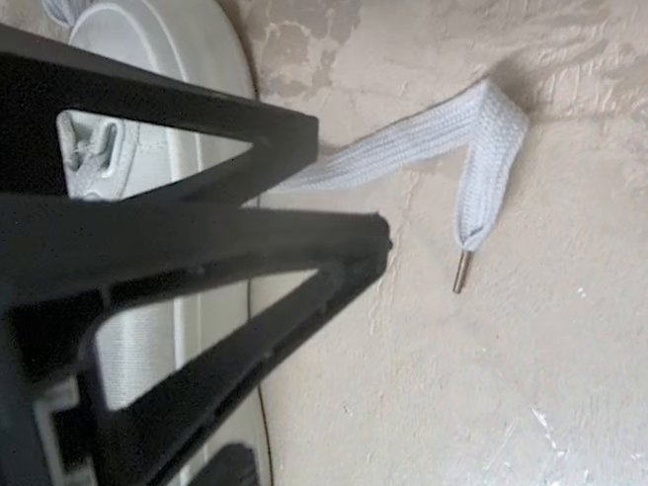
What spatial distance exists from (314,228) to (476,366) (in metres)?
0.130

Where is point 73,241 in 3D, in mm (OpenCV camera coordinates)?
(-36, -2, 114)

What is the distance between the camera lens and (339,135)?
0.928 feet

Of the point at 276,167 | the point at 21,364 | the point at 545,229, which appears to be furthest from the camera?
the point at 545,229

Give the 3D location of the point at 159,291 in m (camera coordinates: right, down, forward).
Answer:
(-0.025, 0.006, 0.122)

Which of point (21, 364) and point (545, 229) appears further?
point (545, 229)

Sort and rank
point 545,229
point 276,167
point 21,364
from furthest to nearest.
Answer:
1. point 545,229
2. point 276,167
3. point 21,364

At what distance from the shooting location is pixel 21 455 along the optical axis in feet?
0.386

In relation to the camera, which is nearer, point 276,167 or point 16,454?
point 16,454

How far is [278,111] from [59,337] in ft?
0.278

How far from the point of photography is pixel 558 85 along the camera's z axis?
0.212 meters

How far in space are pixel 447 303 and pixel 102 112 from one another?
0.139 m

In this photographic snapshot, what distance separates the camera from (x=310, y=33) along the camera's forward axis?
28.8 centimetres

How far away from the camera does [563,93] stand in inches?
8.31

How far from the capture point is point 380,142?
26.7cm

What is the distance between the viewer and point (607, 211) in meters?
0.206

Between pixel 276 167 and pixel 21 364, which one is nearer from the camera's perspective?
pixel 21 364

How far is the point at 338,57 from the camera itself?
27.8 cm

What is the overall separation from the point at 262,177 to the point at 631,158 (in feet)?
0.372

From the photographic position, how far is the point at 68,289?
0.109m

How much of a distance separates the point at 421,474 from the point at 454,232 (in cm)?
8.8

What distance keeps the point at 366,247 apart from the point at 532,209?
0.318 feet

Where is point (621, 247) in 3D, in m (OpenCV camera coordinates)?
(0.096, 0.002, 0.204)
